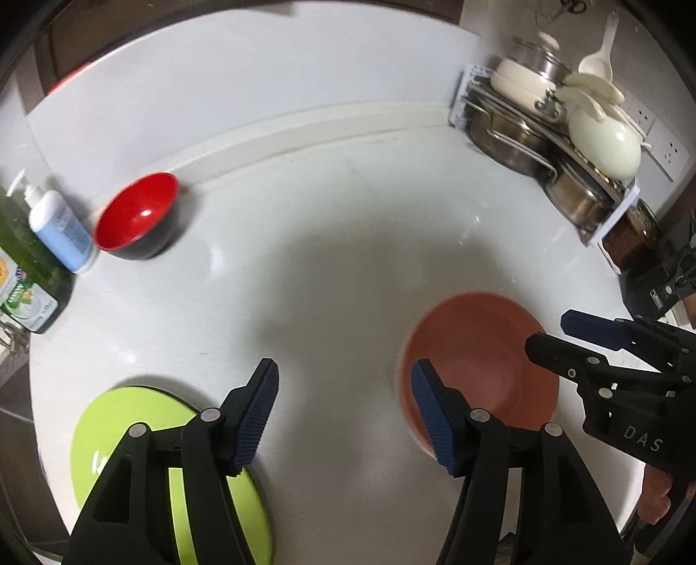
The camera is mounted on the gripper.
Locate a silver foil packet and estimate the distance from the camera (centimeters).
I can't see the silver foil packet here.
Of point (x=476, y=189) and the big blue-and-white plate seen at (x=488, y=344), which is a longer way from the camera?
I don't see a big blue-and-white plate.
